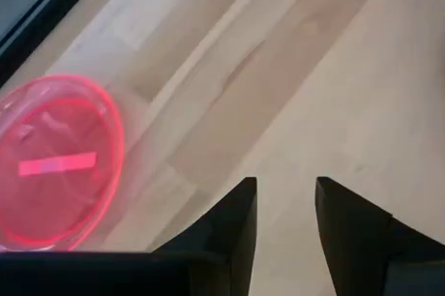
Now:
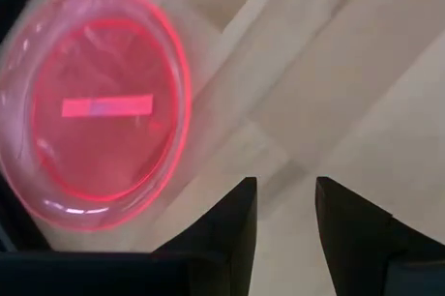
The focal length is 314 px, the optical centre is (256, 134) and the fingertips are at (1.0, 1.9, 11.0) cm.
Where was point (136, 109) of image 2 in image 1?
[81, 164]
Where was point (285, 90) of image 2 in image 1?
[194, 141]
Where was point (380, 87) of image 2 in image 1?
[258, 132]
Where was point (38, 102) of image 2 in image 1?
out of view
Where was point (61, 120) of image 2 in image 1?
[17, 178]
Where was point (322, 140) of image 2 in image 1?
[220, 174]
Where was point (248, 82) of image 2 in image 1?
[167, 138]
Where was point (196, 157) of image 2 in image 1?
[127, 197]
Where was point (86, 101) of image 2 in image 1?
[40, 161]
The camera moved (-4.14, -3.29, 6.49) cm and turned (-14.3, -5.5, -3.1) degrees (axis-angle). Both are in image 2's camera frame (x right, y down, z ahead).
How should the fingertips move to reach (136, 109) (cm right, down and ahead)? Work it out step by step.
Match in image 1: (81, 164)
Lens distortion: small
Without the rotation = (81, 164) rotated by (14.3, 5.5, 3.1) degrees = (118, 77)
Shift in y = 77 - 109 = -32 px
Pixels from centre = 77 - 134 = -57 px
Depth = (focal length · move down - pixels from centre · move ahead) / shift = (314 · (-3.29) - (-57) · 6.49) / (-32) = (-1033.06 - (-369.93)) / (-32) = -663.13 / (-32) = 20.7 cm
Right of the camera = (x - centre x) · depth / focal length = (136 - 256) · 20.7 / 314 = -7.9 cm
Down from the camera = (y - centre y) · depth / focal length = (109 - 134) · 20.7 / 314 = -1.6 cm
Offset = (right, down, depth) - fingertips = (-7.9, -1.6, 20.7) - (1.0, 1.9, 11.0) = (-8.9, -3.5, 9.7) cm
Would the fingertips close on that exact spot? no
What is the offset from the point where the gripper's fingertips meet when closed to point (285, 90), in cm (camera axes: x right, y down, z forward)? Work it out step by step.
Match in image 1: (194, 141)
Lens distortion: small
Without the rotation = (194, 141) rotated by (14.3, 5.5, 3.1) degrees = (226, 59)
Shift in x = 226 - 285 = -59 px
Pixels from centre = 226 - 256 = -30 px
Depth = (focal length · move right - pixels from centre · move ahead) / shift = (314 · (-4.14) - (-30) · 6.49) / (-59) = (-1299.96 - (-194.7)) / (-59) = -1105.26 / (-59) = 18.7 cm
Right of the camera = (x - centre x) · depth / focal length = (285 - 256) · 18.7 / 314 = 1.7 cm
Down from the camera = (y - centre y) · depth / focal length = (90 - 134) · 18.7 / 314 = -2.6 cm
Offset = (right, down, depth) - fingertips = (1.7, -2.6, 18.7) - (1.0, 1.9, 11.0) = (0.7, -4.5, 7.7) cm
Would the fingertips close on that exact spot? no
